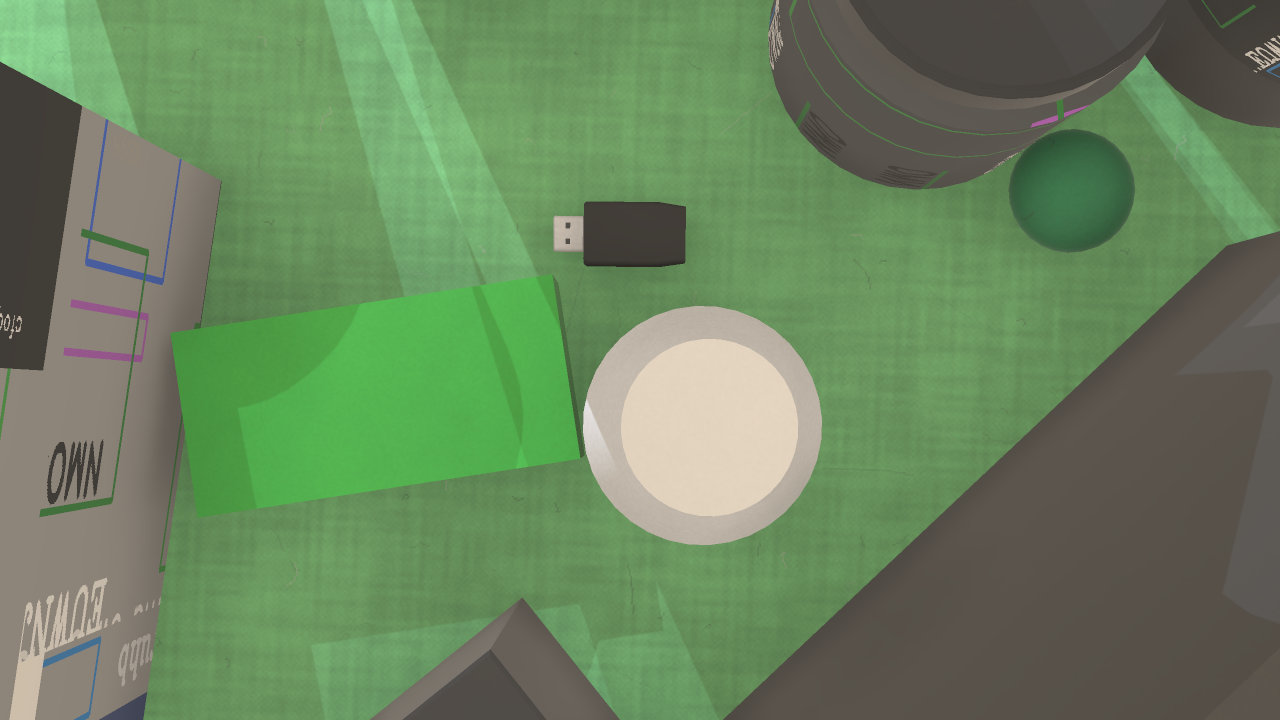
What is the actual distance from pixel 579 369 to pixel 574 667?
0.07 meters

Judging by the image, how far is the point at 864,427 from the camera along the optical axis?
410 millimetres

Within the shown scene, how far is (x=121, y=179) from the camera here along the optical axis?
1.103ft

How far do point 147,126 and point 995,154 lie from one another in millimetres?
195

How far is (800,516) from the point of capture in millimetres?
410

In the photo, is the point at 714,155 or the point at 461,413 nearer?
the point at 461,413

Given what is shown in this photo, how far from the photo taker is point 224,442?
1.252 ft

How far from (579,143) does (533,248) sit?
27 millimetres

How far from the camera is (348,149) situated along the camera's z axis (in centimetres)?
41.2

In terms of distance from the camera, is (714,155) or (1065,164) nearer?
(1065,164)

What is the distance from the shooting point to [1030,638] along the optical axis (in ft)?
0.88

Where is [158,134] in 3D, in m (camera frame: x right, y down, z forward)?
(-0.112, -0.053, 0.412)

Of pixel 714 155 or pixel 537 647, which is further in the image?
pixel 714 155

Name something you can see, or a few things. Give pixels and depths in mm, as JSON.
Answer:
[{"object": "plug", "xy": [624, 234], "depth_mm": 404}, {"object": "block", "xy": [377, 395], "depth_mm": 382}]

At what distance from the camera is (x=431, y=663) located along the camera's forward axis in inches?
16.11

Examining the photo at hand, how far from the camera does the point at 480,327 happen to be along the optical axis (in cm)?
38.2

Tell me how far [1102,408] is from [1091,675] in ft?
0.47

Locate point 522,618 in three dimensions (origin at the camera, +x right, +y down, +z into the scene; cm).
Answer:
(-2.6, 5.6, 38.5)
